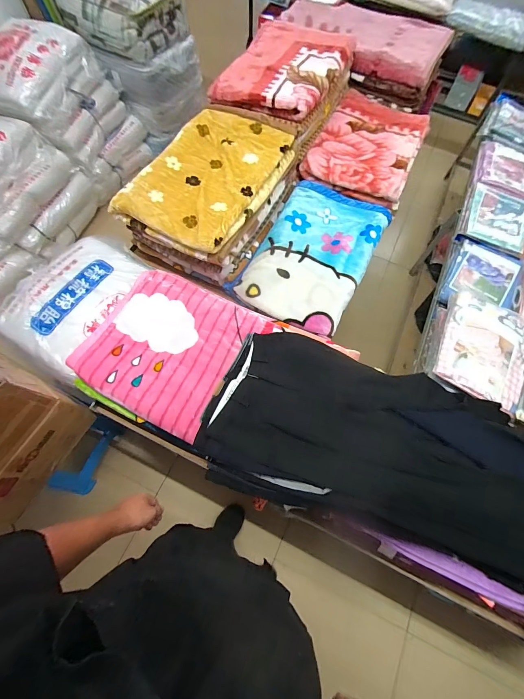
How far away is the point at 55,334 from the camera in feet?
4.078

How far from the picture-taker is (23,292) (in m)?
1.275

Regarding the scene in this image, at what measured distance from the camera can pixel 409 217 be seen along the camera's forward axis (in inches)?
95.68

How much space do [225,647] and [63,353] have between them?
48.03 inches

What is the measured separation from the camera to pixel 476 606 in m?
1.016

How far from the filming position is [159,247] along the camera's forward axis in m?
1.364

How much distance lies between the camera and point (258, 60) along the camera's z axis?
153.3cm

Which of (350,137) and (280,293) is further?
(350,137)

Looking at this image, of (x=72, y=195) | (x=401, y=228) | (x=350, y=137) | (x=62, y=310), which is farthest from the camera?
(x=401, y=228)

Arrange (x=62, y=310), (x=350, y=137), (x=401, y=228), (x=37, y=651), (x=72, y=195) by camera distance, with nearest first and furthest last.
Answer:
1. (x=37, y=651)
2. (x=62, y=310)
3. (x=350, y=137)
4. (x=72, y=195)
5. (x=401, y=228)

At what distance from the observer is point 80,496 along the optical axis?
150.9 centimetres

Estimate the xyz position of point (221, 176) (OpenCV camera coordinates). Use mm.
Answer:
(-170, -726, 1318)

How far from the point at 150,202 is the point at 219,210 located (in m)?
0.273

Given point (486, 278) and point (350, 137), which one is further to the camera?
point (350, 137)

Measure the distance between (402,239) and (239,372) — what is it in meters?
2.025

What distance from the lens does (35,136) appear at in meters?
1.694

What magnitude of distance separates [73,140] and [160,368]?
167.4 cm

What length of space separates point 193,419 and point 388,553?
2.442ft

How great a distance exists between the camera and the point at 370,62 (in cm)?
168.6

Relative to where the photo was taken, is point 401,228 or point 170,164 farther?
point 401,228

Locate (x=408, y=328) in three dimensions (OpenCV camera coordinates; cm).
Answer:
(83.9, -11.8, 180.0)

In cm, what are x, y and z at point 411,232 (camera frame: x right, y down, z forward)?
(111.2, -86.7, 233.3)

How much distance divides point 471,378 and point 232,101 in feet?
4.982
